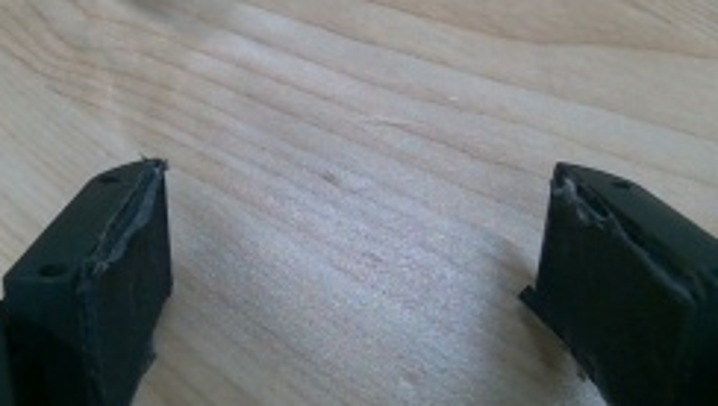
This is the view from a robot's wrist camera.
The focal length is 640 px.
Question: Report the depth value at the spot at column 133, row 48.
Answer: About 5.0 in.

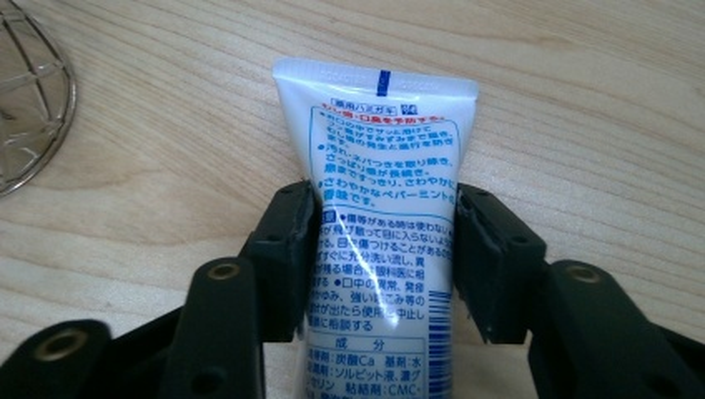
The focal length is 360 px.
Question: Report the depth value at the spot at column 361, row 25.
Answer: About 5.0 in.

